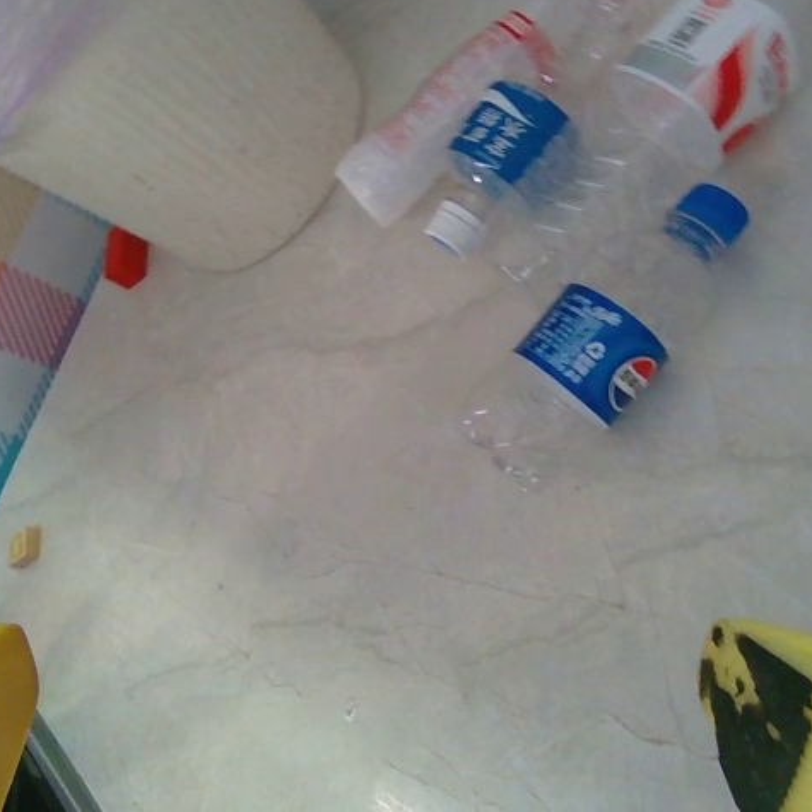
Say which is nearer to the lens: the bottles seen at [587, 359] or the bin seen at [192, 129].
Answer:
The bottles
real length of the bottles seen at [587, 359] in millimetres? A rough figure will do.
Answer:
158 mm
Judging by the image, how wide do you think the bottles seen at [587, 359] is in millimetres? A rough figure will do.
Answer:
55 mm
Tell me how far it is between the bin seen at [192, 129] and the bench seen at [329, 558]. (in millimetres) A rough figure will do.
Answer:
286 mm
